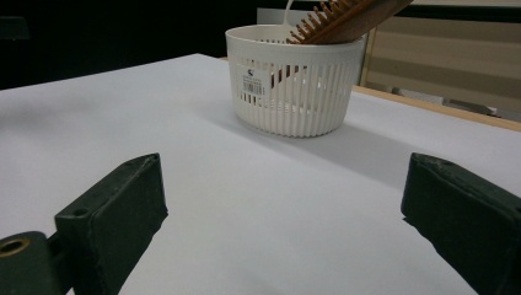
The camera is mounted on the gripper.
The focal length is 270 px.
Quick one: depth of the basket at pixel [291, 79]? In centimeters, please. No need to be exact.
Close to 26 centimeters.
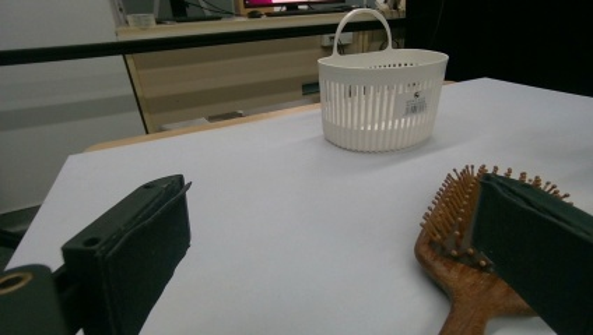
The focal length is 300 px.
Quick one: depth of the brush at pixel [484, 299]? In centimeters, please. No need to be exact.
Close to 17 centimeters.
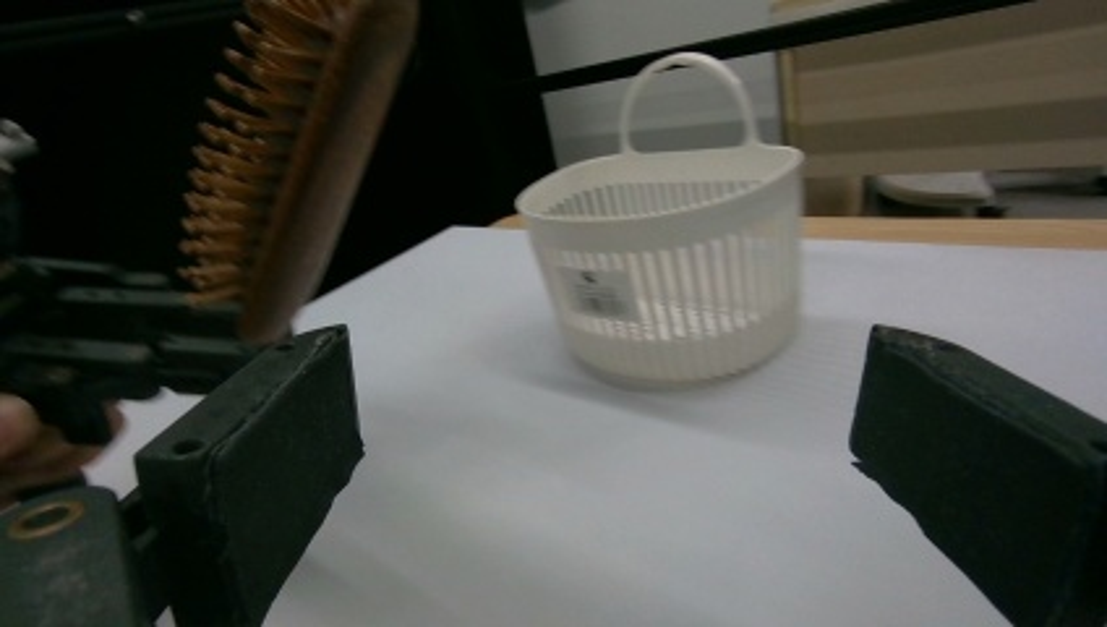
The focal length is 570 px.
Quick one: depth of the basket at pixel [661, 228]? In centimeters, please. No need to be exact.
Close to 26 centimeters.
